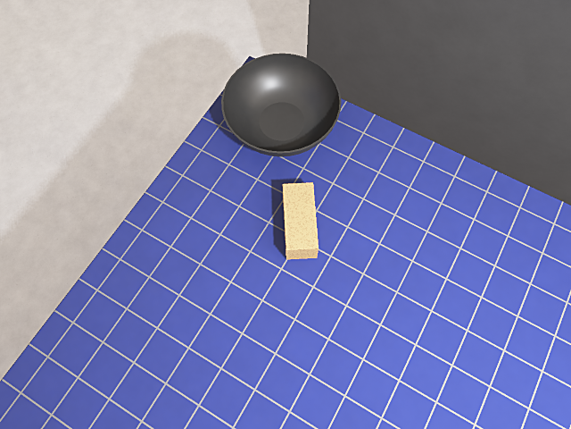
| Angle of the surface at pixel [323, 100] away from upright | 42° |
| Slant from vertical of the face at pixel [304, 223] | 90° |
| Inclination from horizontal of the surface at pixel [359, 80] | 90° |
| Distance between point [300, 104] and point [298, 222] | 24.7 centimetres |
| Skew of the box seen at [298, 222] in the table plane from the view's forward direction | 1° |
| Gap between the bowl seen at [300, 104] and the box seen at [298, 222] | 4.8 centimetres |
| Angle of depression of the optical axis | 67° |
